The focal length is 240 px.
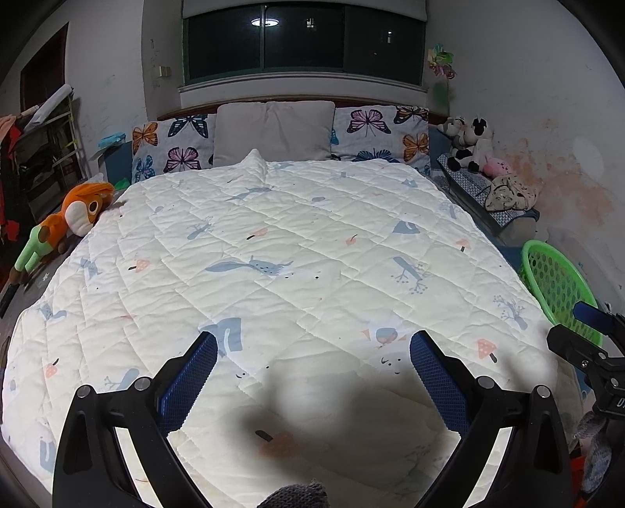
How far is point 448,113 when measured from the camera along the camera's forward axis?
1.280m

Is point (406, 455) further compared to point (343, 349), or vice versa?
point (343, 349)

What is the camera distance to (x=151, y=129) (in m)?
0.875

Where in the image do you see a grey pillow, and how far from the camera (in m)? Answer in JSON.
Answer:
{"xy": [274, 133], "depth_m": 0.990}

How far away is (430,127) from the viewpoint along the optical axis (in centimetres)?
110.2

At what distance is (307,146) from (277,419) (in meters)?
1.106

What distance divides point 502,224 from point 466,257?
80.6 centimetres

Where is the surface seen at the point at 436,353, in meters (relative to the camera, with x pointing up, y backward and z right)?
(-0.035, -0.083, 0.050)

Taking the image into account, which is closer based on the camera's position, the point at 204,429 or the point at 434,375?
the point at 434,375

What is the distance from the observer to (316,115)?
98.1 centimetres

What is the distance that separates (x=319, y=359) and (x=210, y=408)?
0.101 meters

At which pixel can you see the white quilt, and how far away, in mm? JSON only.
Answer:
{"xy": [297, 258], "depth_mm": 286}

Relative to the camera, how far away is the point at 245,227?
33.4 centimetres

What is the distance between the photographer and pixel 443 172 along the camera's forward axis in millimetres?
1198

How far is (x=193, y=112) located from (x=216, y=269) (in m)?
1.414

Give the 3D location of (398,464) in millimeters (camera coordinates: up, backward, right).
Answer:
(-145, -122, 63)

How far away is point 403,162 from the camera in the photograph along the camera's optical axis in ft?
3.549

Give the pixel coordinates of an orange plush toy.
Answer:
(78, 211)

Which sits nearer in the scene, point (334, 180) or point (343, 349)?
point (343, 349)

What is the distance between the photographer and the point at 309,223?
0.341 metres
